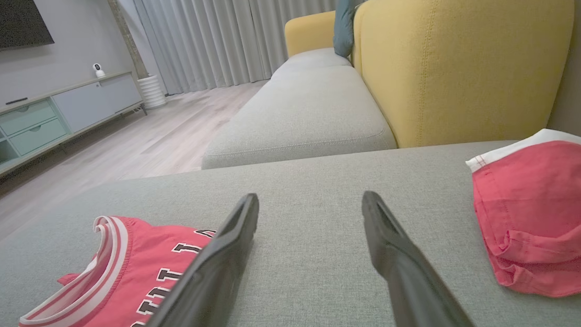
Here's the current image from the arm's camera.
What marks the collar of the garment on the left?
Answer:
Stripes
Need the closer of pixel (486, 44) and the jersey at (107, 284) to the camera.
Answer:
jersey at (107, 284)
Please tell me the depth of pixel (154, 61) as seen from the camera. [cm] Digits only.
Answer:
388.6
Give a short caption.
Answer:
Gripper above clothes on a sofa
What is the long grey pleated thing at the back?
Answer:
A curtain
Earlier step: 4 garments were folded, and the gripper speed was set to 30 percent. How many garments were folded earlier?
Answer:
4 garments were folded earlier.
